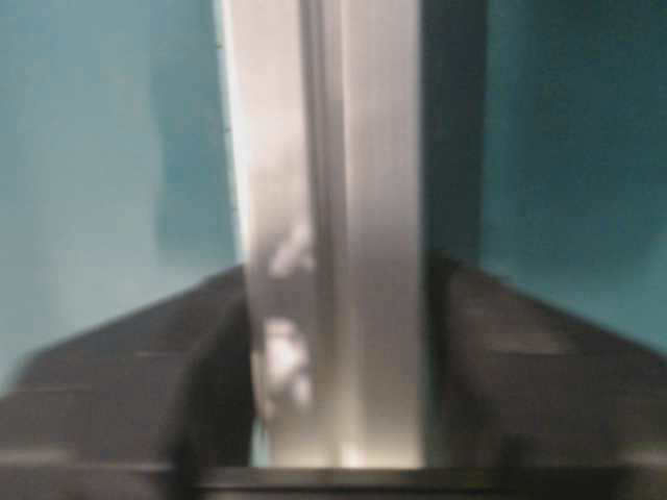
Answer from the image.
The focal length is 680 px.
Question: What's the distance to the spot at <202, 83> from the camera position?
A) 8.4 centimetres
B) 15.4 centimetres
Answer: B) 15.4 centimetres

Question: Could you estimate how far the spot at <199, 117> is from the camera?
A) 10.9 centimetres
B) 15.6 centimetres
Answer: B) 15.6 centimetres

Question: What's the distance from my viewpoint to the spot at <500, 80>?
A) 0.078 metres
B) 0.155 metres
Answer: B) 0.155 metres

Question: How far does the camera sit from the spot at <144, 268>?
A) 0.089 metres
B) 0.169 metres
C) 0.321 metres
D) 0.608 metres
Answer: B) 0.169 metres

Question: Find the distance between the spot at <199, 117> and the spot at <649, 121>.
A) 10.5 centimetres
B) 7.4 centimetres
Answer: A) 10.5 centimetres

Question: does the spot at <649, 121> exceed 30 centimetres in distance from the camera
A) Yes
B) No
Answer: B) No

